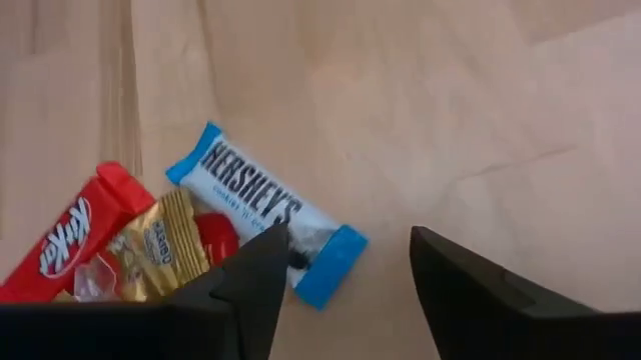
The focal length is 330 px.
With pixel x increasing to the right, is the image centre's x minus the red wrapper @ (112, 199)'s x-coordinate negative or positive? Format: JSON
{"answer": "positive"}
Which side of the frame should the arm head for if it wants to touch the red wrapper: left or right? Format: JSON
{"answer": "left"}
